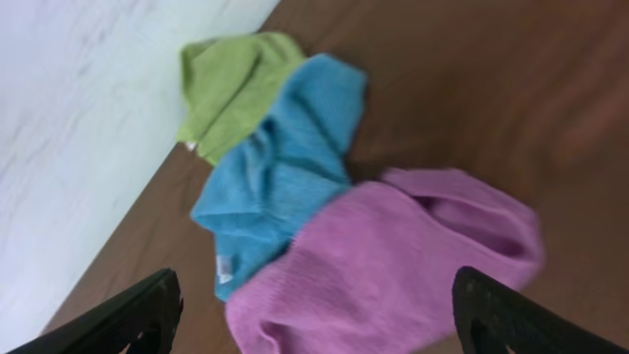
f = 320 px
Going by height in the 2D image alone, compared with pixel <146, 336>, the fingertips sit higher.
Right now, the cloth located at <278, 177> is 6.6 inches from the gripper tips.
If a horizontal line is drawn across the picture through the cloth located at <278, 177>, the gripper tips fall below it.
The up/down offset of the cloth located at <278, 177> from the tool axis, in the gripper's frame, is 1.5 inches down.
